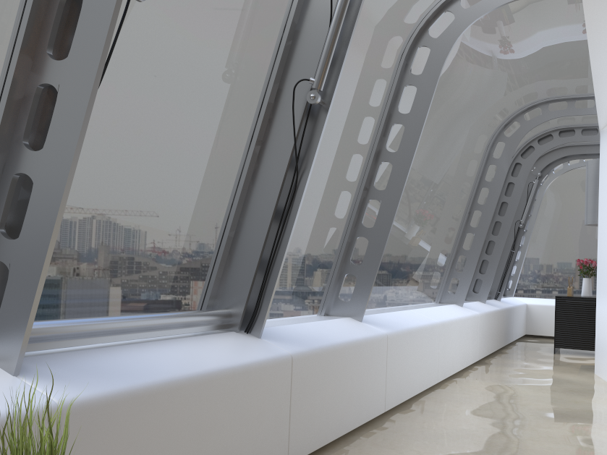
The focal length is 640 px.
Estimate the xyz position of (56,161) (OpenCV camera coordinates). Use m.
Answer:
(-0.77, -0.20, 2.03)

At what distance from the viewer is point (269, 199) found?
132 inches

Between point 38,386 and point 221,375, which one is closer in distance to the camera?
point 38,386

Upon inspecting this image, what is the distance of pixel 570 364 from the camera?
8.16 meters

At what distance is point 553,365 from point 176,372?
6706mm

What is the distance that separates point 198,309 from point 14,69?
1.69 metres

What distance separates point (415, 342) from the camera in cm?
536

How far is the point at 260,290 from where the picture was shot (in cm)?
342

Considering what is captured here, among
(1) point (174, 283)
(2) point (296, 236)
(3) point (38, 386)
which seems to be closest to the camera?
(3) point (38, 386)

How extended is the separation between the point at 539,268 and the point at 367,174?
8518mm

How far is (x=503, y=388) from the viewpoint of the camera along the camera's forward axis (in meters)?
6.18

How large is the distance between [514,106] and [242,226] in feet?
17.0

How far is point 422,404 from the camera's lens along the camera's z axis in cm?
530

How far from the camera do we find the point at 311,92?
10.7ft

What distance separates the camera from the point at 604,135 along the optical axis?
743 centimetres

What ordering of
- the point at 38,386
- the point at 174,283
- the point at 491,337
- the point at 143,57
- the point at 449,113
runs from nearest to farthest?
1. the point at 38,386
2. the point at 143,57
3. the point at 174,283
4. the point at 449,113
5. the point at 491,337

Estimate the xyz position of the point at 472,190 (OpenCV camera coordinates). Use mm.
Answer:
(2091, -455, 7887)

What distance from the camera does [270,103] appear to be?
3372 millimetres

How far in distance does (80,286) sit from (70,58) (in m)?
0.99

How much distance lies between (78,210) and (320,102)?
1379 millimetres

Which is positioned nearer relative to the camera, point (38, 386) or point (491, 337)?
point (38, 386)

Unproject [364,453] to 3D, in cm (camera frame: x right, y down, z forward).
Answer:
(37, 134, 377)

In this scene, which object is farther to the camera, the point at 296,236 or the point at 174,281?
the point at 296,236
